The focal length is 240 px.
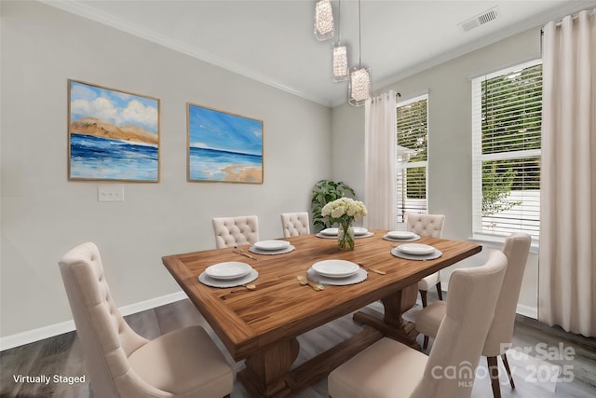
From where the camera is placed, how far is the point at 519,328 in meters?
2.12

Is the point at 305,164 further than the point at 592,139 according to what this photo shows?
Yes

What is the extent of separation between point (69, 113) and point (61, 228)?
1.04 m

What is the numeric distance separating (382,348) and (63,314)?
271 cm

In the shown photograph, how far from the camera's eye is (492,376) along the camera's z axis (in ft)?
4.19

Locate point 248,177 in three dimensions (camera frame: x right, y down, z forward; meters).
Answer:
(-0.70, -0.30, 3.33)

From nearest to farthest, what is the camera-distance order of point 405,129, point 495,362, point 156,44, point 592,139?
point 495,362 → point 592,139 → point 156,44 → point 405,129

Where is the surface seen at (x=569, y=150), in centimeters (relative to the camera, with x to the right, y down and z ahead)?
(236, -42, 206)

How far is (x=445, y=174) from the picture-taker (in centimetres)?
299

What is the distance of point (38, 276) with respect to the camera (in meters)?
2.03

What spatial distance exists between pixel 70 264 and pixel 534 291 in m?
3.54

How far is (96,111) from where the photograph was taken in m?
2.25

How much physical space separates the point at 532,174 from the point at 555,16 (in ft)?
4.83

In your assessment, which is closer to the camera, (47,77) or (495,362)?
(495,362)

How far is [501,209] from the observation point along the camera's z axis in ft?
8.68

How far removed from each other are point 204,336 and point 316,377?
80 cm

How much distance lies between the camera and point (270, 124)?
11.8 feet

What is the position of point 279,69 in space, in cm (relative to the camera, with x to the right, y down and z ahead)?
(-25, -179, 328)

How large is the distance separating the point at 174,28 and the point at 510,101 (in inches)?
144

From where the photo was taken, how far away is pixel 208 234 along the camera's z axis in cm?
298

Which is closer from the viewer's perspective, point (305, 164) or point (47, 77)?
point (47, 77)

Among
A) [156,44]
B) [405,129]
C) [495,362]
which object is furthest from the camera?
[405,129]

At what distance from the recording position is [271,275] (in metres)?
1.24
